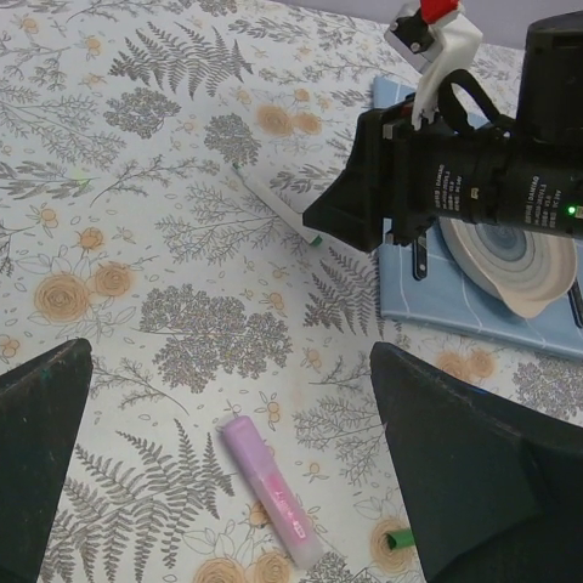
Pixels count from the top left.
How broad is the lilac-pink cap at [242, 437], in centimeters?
Around 2.4cm, I'd say.
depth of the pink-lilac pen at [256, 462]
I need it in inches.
Around 13.6in.
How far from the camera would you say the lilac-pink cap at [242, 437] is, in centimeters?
About 34.9cm from the camera.
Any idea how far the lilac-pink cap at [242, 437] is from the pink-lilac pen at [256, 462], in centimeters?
2.0cm or so.
